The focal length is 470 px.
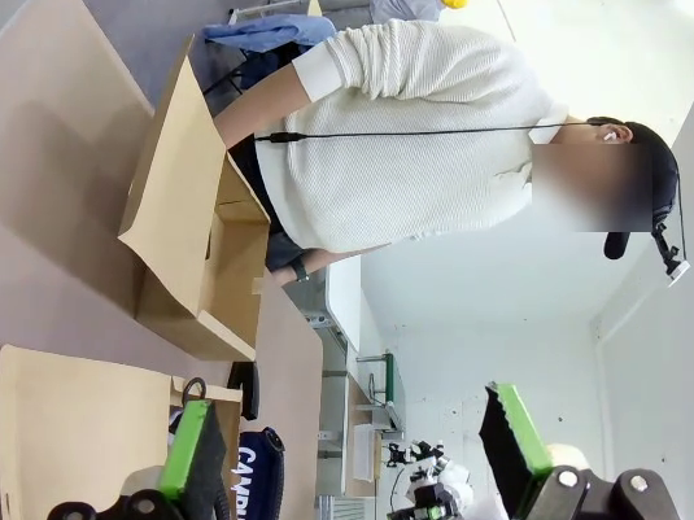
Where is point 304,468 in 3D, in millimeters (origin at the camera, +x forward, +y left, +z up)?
(1096, 105, -522)

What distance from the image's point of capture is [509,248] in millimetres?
3175

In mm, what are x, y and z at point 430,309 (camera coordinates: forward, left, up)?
(3816, -684, -401)

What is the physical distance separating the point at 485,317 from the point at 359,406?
6.311ft

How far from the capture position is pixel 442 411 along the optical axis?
364.3cm

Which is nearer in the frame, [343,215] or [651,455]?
[343,215]

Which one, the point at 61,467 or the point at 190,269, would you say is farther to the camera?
the point at 190,269

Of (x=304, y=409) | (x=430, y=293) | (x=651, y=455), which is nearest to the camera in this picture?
(x=304, y=409)

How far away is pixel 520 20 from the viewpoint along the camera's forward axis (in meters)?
2.875

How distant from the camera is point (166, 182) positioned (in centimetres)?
38.6

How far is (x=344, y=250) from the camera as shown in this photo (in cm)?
103.4

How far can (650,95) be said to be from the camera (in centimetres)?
258.5

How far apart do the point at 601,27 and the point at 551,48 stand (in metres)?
0.409

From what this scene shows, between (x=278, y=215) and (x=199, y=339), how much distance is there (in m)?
0.450

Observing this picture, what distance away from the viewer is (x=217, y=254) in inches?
27.82

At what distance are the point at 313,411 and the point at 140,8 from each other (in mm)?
1828

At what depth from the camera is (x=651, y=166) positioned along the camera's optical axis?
735 millimetres

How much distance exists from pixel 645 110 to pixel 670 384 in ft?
5.880

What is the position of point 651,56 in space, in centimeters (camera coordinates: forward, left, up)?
(253.4, -208.8, 141.4)

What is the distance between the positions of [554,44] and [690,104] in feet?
3.412

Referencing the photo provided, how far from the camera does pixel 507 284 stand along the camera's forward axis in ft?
11.424

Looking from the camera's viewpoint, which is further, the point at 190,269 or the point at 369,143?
the point at 369,143

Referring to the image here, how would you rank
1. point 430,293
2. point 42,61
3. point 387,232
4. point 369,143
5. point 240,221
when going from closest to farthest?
point 42,61, point 240,221, point 369,143, point 387,232, point 430,293
